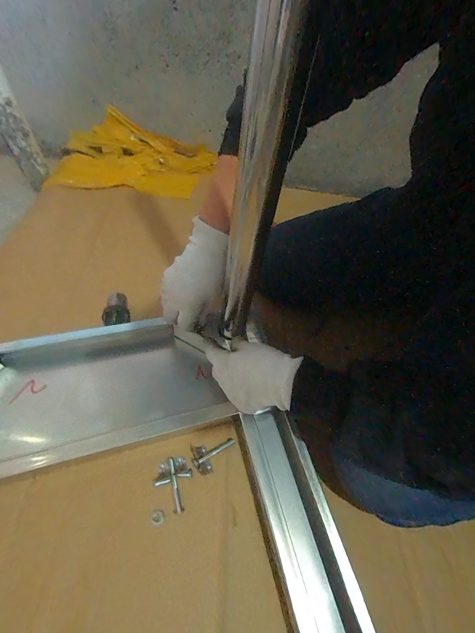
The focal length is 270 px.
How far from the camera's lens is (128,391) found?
1.260 ft

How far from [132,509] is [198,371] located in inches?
6.93

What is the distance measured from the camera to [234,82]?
0.586m

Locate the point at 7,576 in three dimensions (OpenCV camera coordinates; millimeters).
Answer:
(-228, 258, 270)

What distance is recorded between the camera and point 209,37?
538 mm

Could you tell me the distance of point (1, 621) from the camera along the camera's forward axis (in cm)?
25.4

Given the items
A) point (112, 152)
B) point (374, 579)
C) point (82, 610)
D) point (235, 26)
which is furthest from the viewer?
point (112, 152)

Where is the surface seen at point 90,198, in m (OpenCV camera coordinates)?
(-0.313, -0.251, 0.580)

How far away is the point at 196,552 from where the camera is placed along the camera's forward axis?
0.963 ft

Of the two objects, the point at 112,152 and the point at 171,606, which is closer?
the point at 171,606

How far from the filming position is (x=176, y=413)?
353 millimetres

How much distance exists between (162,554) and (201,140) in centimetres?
78.1

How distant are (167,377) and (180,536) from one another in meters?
0.186

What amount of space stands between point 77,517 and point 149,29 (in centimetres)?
82.0

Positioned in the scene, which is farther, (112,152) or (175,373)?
(112,152)

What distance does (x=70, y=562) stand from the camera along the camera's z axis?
0.922ft

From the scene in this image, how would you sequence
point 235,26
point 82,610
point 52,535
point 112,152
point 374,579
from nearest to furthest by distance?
point 82,610, point 52,535, point 374,579, point 235,26, point 112,152

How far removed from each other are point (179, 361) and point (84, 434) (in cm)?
14.9

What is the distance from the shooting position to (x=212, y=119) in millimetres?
636

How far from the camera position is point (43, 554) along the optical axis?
0.282m

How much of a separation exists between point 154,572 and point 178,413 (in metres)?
0.156

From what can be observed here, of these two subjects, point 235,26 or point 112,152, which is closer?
point 235,26

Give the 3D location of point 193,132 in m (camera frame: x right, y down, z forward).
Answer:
(-0.107, -0.445, 0.655)
